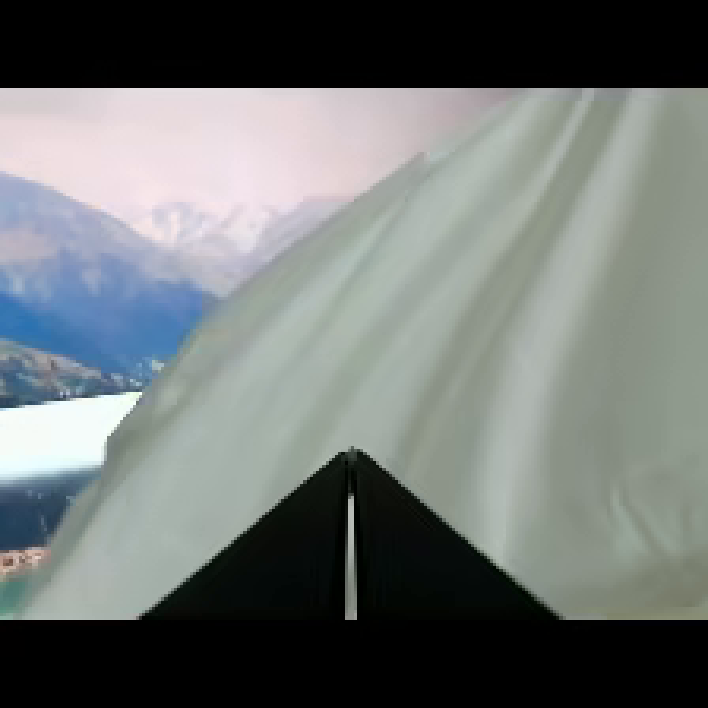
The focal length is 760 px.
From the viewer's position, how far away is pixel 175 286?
73.4 centimetres

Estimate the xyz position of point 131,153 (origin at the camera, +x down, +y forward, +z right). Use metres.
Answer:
(-0.216, 0.768, -0.202)

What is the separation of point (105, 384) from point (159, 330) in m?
0.08

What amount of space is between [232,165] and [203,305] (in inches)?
6.87

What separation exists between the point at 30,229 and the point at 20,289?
64 mm

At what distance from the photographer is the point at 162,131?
2.613ft

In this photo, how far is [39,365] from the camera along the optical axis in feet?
2.10

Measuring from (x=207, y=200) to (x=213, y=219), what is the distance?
2.3cm

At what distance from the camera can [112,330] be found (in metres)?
0.68

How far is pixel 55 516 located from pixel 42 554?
31 mm

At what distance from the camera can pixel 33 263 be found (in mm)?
675

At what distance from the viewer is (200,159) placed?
80.3cm

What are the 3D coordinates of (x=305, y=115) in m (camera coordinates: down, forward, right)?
(-0.297, 0.895, -0.030)

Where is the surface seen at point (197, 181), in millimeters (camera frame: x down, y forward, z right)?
(-192, 790, -138)

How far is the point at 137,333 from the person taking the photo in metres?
0.70

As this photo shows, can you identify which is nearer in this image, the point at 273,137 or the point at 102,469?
the point at 102,469

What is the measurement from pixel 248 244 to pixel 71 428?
10.76 inches

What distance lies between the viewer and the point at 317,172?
872 millimetres

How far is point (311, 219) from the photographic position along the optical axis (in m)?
0.85
